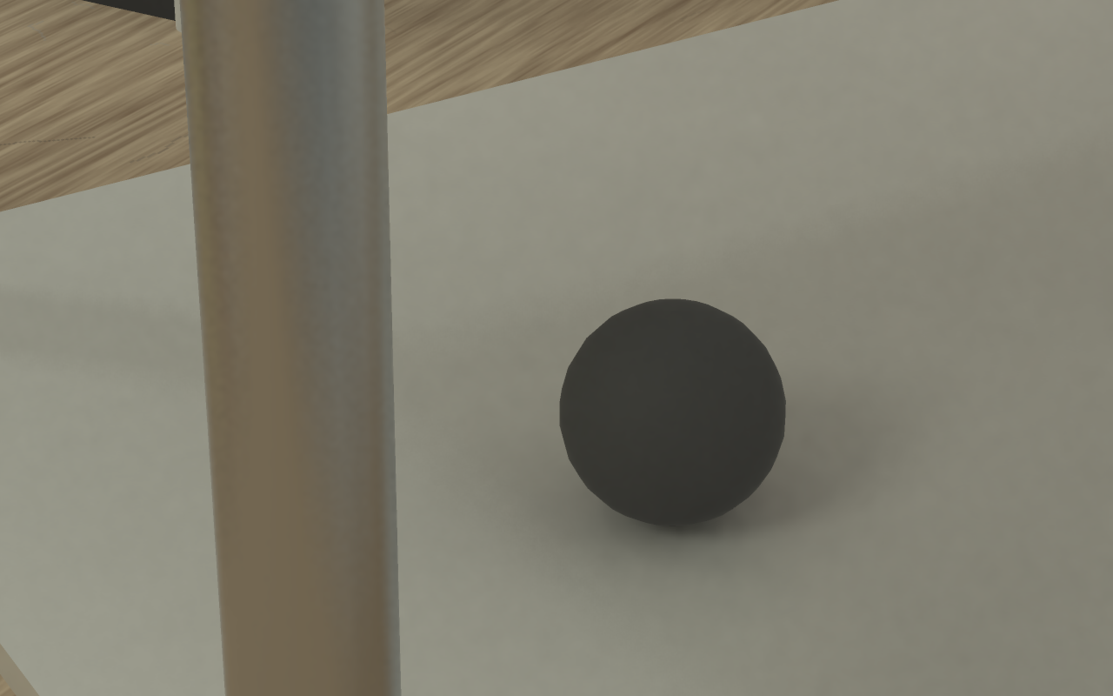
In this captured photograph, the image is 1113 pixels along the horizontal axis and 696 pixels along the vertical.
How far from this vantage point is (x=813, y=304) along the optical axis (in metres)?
0.55

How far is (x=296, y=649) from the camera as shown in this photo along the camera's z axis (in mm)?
310

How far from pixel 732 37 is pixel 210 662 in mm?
276

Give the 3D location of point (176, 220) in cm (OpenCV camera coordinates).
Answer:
(-8.1, -2.7, 57.6)

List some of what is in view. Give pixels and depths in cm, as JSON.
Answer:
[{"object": "ball", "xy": [672, 412], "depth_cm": 45.1}]

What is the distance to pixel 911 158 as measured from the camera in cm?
60.5

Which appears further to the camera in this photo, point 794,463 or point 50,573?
point 794,463

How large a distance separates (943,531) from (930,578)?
0.050 feet

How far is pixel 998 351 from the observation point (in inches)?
20.90

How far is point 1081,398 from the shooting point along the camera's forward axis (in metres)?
0.52

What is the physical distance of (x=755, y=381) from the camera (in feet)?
1.50

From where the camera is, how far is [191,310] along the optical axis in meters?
0.54

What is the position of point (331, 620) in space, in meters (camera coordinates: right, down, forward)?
(-0.026, 0.031, 0.309)

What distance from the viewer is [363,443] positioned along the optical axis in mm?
300

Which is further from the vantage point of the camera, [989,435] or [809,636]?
[989,435]

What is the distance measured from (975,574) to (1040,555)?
14mm

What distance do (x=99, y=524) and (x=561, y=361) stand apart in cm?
10.0

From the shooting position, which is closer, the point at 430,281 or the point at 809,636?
the point at 809,636
